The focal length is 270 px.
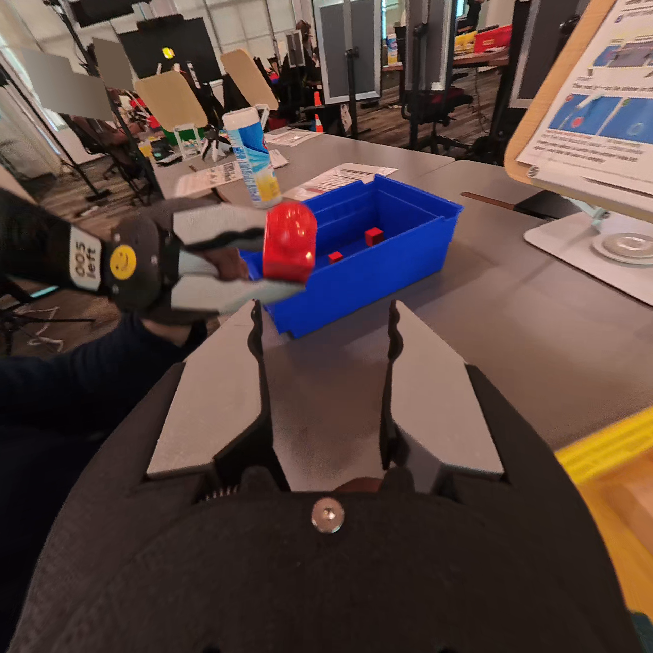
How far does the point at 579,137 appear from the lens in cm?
33.4

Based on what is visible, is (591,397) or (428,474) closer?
(428,474)

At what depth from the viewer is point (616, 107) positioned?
30.6 centimetres

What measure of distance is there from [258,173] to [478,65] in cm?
252.4

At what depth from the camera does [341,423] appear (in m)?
0.297

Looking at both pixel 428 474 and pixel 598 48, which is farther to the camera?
pixel 598 48

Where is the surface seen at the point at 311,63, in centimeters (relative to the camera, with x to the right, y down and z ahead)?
(-19.2, -327.4, 340.5)

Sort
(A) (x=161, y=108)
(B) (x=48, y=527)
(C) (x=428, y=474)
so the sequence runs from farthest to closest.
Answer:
1. (A) (x=161, y=108)
2. (B) (x=48, y=527)
3. (C) (x=428, y=474)

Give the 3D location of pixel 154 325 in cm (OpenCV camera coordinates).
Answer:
(-19.0, -0.1, 30.3)

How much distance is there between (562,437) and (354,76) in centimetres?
143.3

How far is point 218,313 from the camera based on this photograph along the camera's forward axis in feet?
0.639

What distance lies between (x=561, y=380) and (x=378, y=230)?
0.360 meters

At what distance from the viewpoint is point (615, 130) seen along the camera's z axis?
0.306 meters

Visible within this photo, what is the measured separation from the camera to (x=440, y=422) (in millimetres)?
71

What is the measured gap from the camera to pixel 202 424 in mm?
70

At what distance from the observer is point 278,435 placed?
0.986 feet

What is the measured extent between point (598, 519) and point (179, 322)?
0.348 metres
